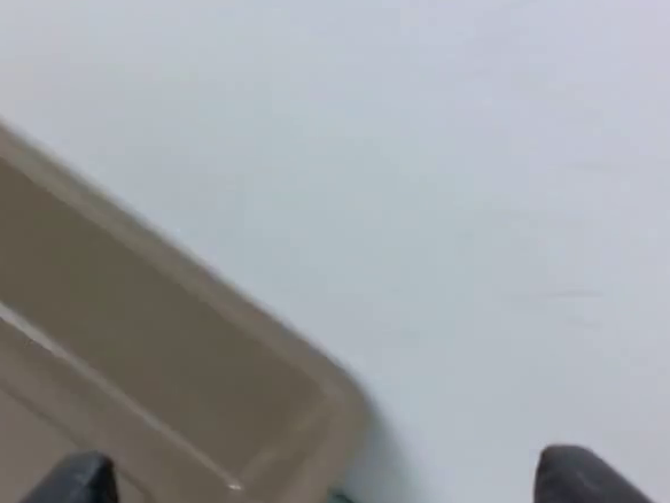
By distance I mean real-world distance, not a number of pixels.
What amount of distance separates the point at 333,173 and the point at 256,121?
0.04 meters

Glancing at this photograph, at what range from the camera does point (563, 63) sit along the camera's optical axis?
1.042 feet

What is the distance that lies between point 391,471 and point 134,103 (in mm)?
212

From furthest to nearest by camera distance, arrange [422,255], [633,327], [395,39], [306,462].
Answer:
1. [306,462]
2. [422,255]
3. [633,327]
4. [395,39]

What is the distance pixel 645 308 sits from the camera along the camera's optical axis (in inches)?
14.25

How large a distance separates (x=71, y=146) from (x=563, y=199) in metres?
0.24

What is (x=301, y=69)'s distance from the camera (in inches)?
14.81

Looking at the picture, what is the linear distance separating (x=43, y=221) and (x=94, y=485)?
401 mm

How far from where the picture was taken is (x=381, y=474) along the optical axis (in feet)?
1.66

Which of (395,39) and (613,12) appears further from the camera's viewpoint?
(395,39)

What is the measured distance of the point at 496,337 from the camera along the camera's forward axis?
0.41m

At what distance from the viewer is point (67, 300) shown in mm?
508

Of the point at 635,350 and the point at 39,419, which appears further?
the point at 39,419

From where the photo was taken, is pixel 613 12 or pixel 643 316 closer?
pixel 613 12

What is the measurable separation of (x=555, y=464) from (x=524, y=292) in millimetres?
282

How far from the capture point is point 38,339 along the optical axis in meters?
0.51

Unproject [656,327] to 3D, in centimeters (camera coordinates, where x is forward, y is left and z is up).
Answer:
(36.5, -11.1, -2.6)

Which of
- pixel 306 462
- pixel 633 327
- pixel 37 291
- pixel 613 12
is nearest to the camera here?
pixel 613 12

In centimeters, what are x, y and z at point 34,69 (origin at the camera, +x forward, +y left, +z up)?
(46.0, 13.4, 8.1)

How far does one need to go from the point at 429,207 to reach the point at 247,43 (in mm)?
90

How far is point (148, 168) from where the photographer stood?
0.46 metres

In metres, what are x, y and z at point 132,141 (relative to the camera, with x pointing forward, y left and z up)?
(0.454, 0.089, 0.048)

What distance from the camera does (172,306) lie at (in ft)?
1.55
